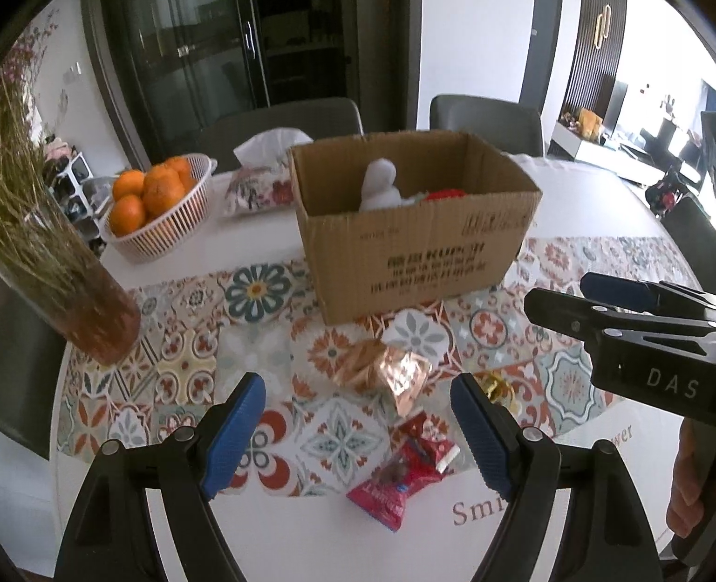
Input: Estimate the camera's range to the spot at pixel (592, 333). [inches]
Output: 3in.
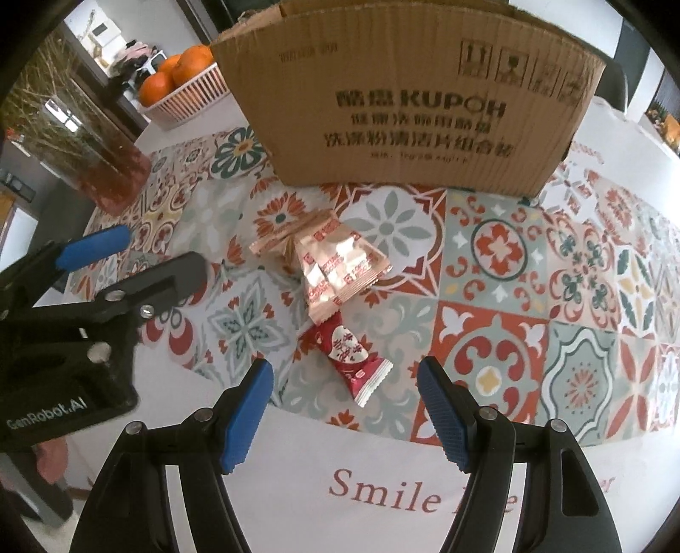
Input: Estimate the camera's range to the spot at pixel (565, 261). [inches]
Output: 6in.
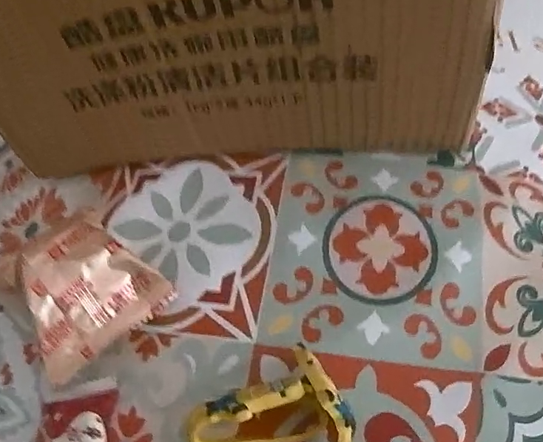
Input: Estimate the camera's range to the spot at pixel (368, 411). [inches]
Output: 6in.
